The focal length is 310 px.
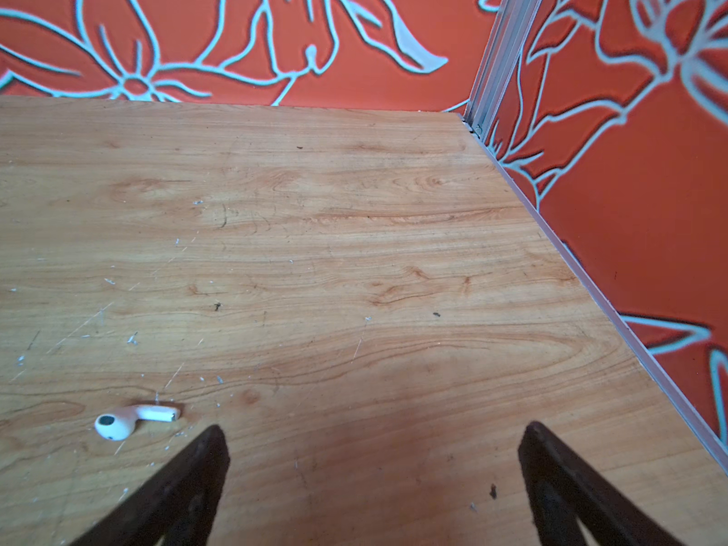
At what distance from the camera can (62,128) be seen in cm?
30.8

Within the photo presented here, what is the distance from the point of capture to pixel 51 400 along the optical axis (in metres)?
0.165

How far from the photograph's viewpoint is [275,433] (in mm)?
165

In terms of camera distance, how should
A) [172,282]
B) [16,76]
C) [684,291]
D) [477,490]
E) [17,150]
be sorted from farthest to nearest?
1. [16,76]
2. [17,150]
3. [684,291]
4. [172,282]
5. [477,490]

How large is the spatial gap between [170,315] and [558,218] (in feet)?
1.321

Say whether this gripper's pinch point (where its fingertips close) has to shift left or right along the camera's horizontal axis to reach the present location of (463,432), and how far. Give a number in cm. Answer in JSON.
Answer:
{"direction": "right", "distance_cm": 5.5}

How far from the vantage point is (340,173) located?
1.026 ft

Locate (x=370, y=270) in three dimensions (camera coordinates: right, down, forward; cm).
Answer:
(0.5, -0.2, 24.0)

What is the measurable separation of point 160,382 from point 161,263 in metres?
0.086

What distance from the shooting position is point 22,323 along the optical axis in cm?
18.8

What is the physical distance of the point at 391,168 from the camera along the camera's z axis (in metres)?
0.329

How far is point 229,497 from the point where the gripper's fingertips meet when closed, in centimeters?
9.7

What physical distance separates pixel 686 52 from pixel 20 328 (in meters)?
0.495

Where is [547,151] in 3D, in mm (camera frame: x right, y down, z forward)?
(228, -142, 369)

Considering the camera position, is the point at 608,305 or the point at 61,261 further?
the point at 608,305

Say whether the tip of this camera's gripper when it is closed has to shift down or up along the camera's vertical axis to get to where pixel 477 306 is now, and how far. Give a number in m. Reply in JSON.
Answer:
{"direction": "up", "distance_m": 0.024}

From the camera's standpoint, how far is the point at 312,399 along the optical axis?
177mm

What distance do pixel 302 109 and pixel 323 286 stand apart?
0.867 feet

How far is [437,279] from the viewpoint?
24.1 cm

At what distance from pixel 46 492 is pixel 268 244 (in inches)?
6.48

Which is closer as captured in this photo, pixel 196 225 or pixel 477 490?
pixel 477 490

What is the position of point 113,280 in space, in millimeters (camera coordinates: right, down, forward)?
(-167, 4, 211)

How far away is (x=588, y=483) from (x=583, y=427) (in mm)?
147

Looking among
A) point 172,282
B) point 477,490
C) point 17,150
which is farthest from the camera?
point 17,150

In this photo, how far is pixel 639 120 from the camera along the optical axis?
0.868 ft

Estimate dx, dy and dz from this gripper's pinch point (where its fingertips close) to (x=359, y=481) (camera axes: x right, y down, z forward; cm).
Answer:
(-0.4, 5.0, 6.0)
